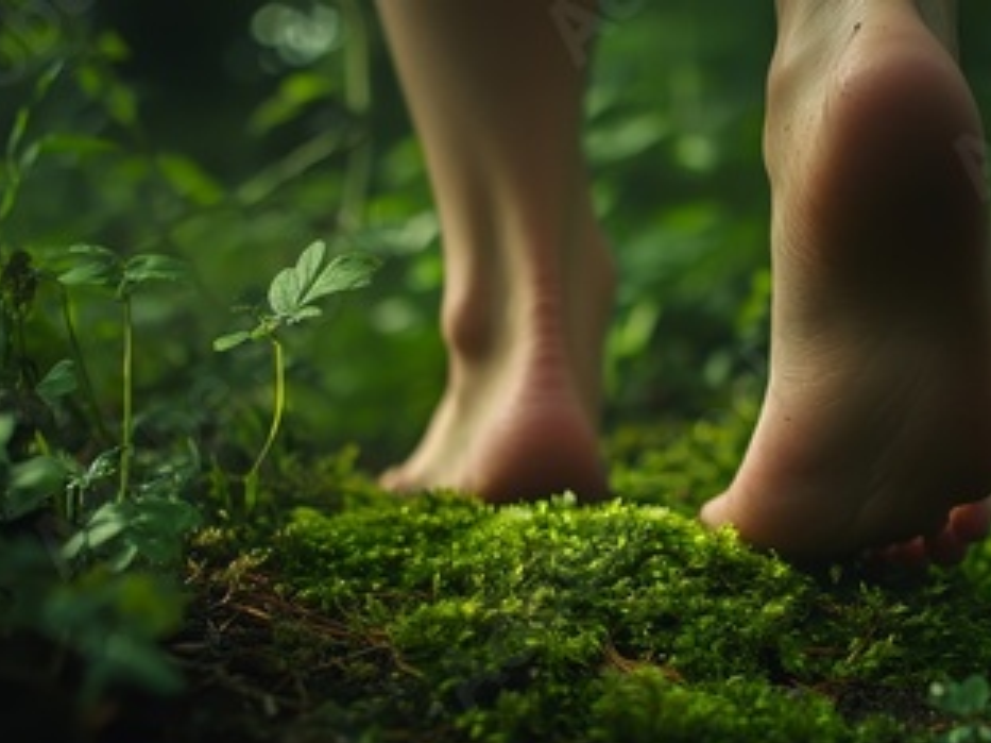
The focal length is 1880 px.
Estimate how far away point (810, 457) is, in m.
0.94
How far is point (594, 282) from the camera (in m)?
1.15
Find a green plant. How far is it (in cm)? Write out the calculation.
Location: (288, 314)
Endpoints: (246, 499), (323, 243)
Span in the image = sqrt((323 - 246)**2 + (499 - 243)**2) = 267 px
Physical span ~ 13.0 cm
Distance = focal length * physical span / span in the image = 1880 * 13.0 / 267 = 91.5 cm
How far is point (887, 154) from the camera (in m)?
0.88
